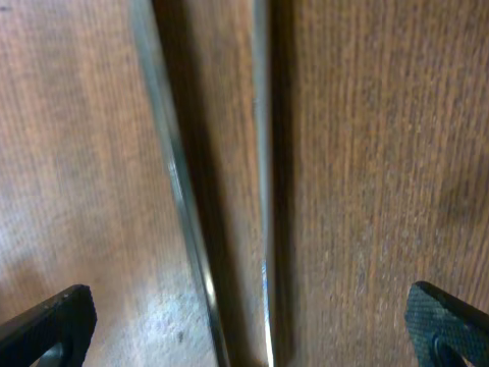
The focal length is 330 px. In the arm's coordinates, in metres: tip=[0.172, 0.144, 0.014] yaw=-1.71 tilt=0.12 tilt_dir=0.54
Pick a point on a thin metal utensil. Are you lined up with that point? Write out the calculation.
Thin metal utensil: at (144, 23)
Where the gripper would land: (255, 249)
Offset right in the picture ≈ -0.033 m
Offset up in the picture ≈ 0.075 m
Picture right, in the arm's axes = (cos(yaw), sin(yaw)) = (cos(-1.71), sin(-1.71)) = (-0.139, -0.990)
Picture up, in the arm's axes = (-sin(yaw), cos(yaw)) = (0.990, -0.139)
Move = offset right * picture right + offset up * picture up = -0.033 * (-0.139, -0.990) + 0.075 * (0.990, -0.139) = (0.079, 0.022) m
Goal = tip + move = (0.172, 0.144) + (0.079, 0.022) = (0.251, 0.166) m
Distance to move = sqrt(0.079^2 + 0.022^2) = 0.082 m
Lined up (within 0.02 m)? 0.082 >= 0.02, so no
